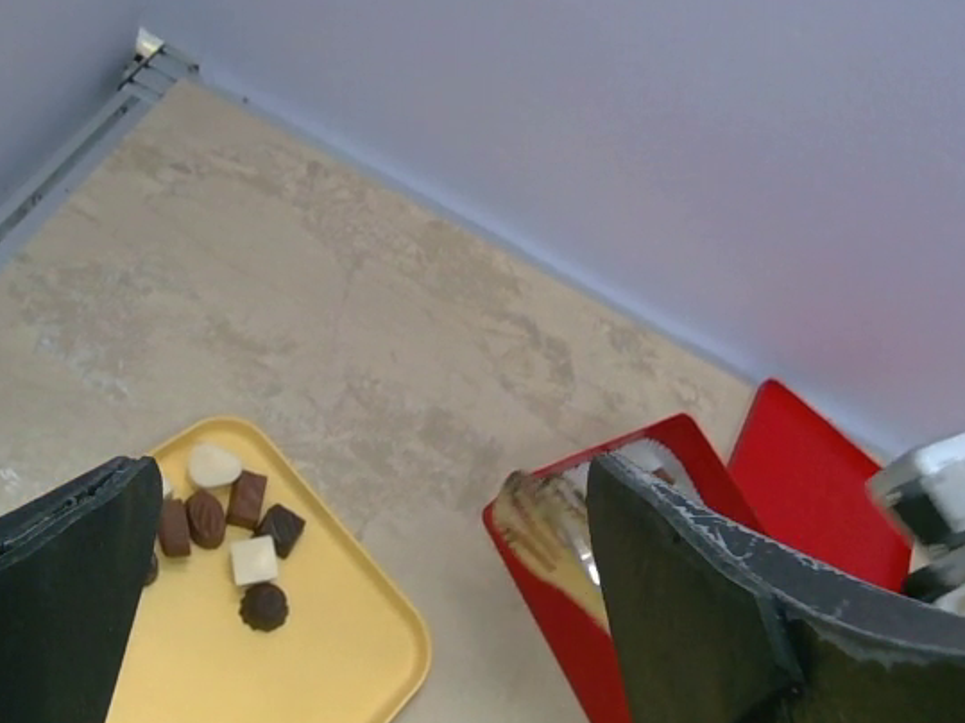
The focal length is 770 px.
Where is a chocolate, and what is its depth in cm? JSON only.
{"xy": [206, 514], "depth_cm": 47.3}
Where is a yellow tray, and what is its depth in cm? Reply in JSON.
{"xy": [239, 697], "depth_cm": 43.7}
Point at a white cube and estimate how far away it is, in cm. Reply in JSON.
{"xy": [255, 559], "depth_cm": 46.8}
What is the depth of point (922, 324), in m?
0.742
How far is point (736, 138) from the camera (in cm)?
66.2
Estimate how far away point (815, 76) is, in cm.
61.0
